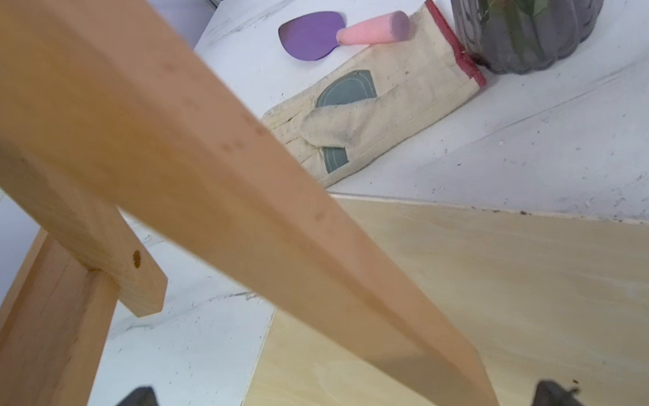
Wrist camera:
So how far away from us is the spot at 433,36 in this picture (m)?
0.36 meters

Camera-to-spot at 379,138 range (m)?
0.34 meters

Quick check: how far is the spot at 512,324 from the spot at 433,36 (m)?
0.25 meters

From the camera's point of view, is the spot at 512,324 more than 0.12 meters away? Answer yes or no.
yes

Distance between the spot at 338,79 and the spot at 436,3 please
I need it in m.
0.12 meters

